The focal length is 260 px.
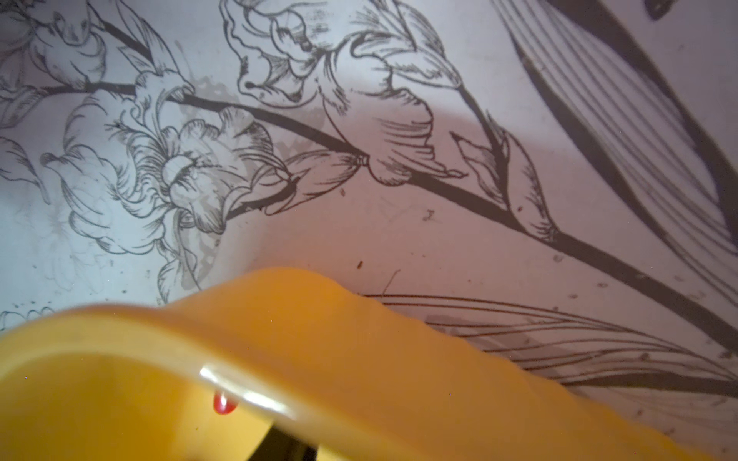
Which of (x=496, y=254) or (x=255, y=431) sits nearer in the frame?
(x=496, y=254)

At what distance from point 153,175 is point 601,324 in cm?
17.8

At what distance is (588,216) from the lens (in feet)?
0.276

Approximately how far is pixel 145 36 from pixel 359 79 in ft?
0.290

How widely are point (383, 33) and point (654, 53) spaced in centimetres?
8.1

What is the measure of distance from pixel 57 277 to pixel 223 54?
13.0 centimetres

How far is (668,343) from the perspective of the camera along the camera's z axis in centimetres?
8.5

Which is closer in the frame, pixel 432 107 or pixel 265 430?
pixel 432 107

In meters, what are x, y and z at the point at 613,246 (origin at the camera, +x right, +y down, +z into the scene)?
(0.082, 0.006, 0.084)

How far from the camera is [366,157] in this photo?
0.094m

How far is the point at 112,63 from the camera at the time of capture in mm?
106

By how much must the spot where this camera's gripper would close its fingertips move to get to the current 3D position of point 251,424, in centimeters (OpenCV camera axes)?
(-4.8, 2.9, 1.6)

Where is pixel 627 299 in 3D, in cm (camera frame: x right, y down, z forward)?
(8.7, 2.3, 8.5)

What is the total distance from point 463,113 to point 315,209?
0.061 m

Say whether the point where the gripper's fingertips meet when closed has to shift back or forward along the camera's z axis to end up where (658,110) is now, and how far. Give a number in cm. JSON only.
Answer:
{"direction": "back", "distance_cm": 1.8}

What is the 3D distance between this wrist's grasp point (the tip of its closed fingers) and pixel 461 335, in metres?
0.038

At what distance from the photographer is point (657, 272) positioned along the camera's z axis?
0.272 ft

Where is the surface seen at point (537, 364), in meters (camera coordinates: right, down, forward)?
(0.063, 0.046, 0.093)

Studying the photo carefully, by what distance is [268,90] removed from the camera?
0.097 metres

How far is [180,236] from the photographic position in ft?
0.364

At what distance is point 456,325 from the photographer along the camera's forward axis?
3.76 inches

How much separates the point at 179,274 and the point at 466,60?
137 mm

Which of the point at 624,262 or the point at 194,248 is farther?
the point at 194,248

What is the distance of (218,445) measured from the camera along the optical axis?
0.381 feet

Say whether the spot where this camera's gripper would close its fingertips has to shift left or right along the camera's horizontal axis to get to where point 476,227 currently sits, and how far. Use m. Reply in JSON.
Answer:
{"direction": "right", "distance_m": 0.039}
